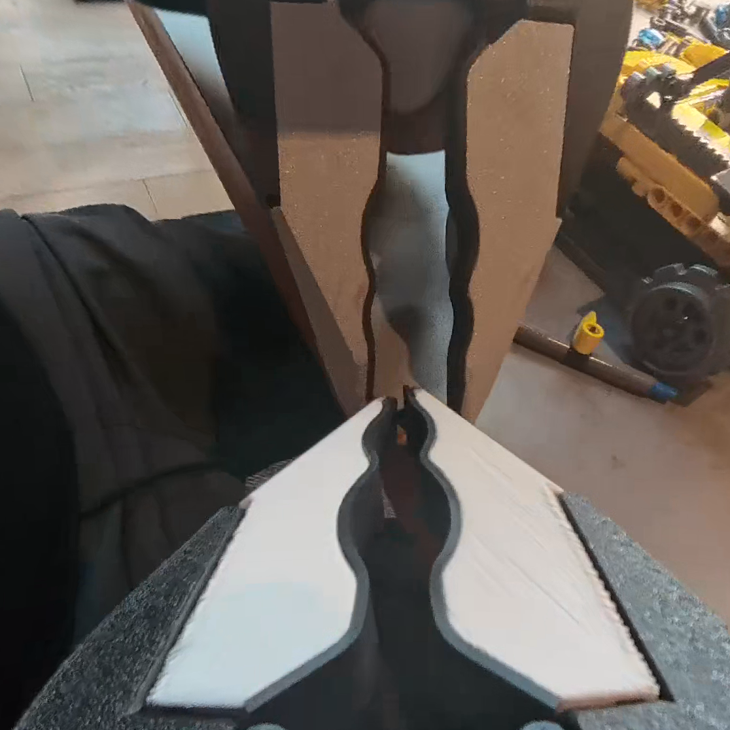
Input: I'd like the distance from the camera to point (376, 65). I need it in centimeters.
Output: 13.3
Input: Do you think point (668, 585) or point (717, 500) is closer to the camera?
Output: point (668, 585)
Input: Work out how far point (188, 265) is from the camera's viewpoint. I need it in centimeters.
Output: 34.3
Input: What is the direct line distance between point (76, 167) and point (376, 65) (centimeters)?
Output: 133.7
Input: Of point (458, 350) and point (125, 494), is the latter farther from the camera?
Output: yes
Input: Could you tell me how far apart point (188, 265) and point (458, 350) really are (centimeters)?
Output: 24.3
Input: How far away does point (76, 167) sit from the point where this was shot (centimeters)?
Output: 127.3
